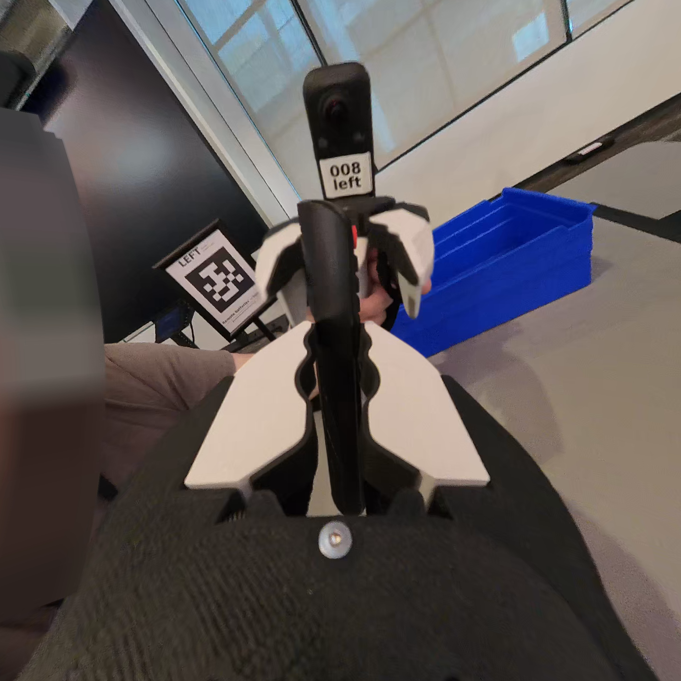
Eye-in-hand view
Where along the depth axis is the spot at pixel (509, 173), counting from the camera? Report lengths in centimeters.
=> 244.8
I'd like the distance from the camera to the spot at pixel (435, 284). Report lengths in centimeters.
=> 56.6
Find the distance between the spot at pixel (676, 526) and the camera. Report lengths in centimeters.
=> 18.5
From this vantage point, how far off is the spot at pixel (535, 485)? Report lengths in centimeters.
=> 6.2
